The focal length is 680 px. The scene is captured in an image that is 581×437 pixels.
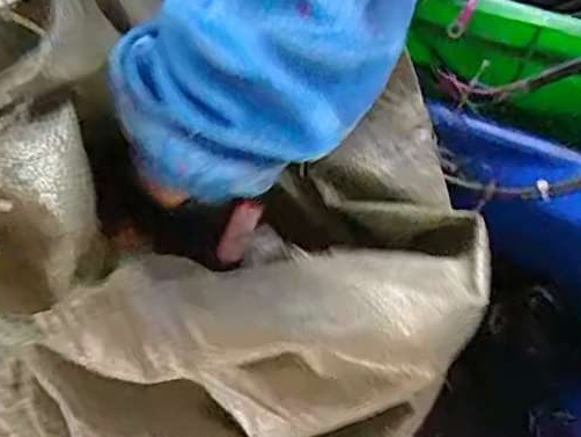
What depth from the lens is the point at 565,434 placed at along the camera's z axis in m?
0.615

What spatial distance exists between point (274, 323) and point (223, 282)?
0.117 ft

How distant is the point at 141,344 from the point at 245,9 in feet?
0.506

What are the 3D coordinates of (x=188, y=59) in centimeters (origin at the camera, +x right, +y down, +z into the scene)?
(-4.7, -7.2, 30.5)

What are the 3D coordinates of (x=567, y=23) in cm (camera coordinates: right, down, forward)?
(22.1, -15.7, 56.3)

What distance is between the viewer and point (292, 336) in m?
0.319

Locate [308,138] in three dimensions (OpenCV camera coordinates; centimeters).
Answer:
(0.8, -3.8, 32.5)

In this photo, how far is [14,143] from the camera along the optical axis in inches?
12.18

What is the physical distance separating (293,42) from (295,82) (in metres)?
0.019

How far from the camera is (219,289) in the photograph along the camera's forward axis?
33.5 centimetres

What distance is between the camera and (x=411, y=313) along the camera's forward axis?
1.206 feet

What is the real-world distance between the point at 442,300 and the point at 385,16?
0.159m

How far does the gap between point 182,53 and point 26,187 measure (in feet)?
0.303

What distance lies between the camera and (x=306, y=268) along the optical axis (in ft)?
1.235

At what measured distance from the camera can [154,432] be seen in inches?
14.31

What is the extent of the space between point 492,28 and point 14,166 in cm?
42.6

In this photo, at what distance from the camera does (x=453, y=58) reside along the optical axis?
24.45 inches

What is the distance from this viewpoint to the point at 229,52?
0.299 metres
